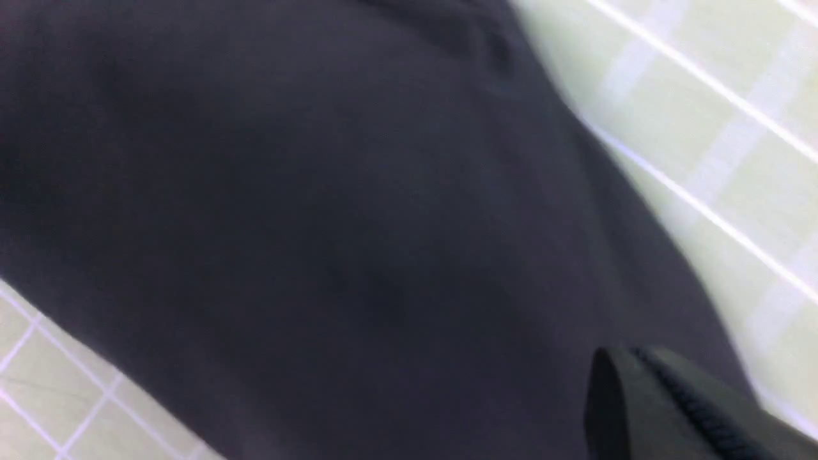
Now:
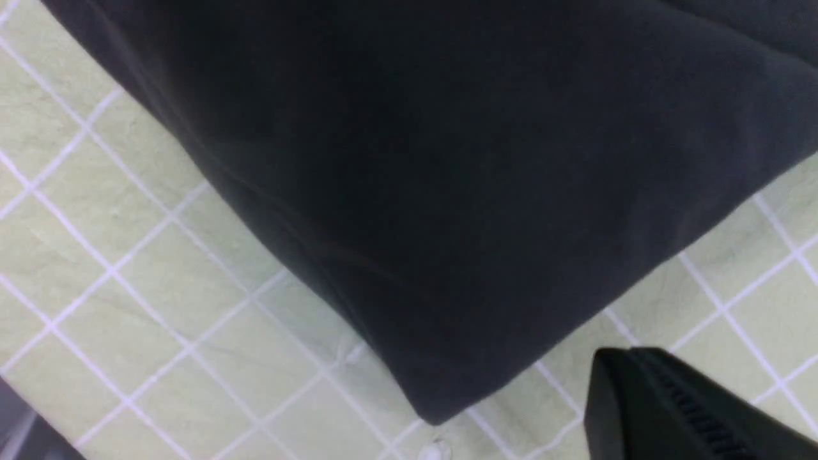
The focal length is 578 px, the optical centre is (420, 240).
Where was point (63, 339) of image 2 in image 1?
out of view
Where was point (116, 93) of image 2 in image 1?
out of view
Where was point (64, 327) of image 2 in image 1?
out of view
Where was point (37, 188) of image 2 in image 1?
out of view
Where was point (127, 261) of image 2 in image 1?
out of view
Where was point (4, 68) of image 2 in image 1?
out of view
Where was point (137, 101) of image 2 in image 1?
out of view
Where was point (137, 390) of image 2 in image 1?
out of view
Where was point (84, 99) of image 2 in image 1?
out of view
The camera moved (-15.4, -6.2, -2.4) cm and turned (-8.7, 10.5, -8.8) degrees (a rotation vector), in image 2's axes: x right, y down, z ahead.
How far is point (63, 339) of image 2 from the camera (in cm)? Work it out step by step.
In image 1: out of view, so can't triangulate
Depth ~ 26.2 cm
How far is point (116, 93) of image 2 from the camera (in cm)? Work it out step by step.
In image 1: out of view, so can't triangulate
Depth ~ 23.6 cm
